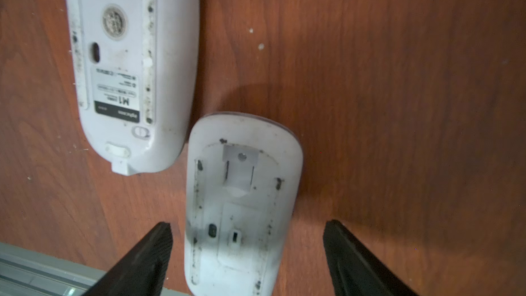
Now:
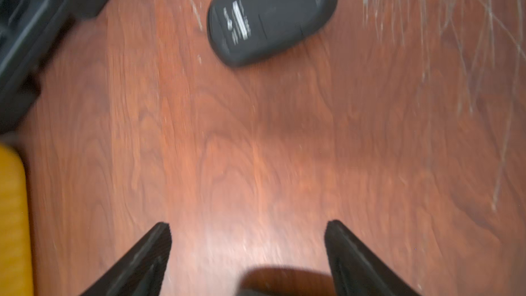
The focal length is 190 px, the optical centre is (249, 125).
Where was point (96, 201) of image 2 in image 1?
out of view
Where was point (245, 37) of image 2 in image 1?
out of view
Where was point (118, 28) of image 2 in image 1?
out of view
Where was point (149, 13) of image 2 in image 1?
out of view
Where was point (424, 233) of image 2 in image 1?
out of view
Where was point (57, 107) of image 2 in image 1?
out of view
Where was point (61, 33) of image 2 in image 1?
out of view
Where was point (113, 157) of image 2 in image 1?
out of view
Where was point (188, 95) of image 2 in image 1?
out of view
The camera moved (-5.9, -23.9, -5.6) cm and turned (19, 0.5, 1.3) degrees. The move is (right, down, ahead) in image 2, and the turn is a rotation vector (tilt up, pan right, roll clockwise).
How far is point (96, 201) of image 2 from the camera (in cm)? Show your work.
In image 1: out of view, so can't triangulate
Estimated depth ~ 19.5 cm
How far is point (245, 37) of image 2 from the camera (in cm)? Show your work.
In image 1: out of view, so can't triangulate
Estimated depth ~ 14.1 cm
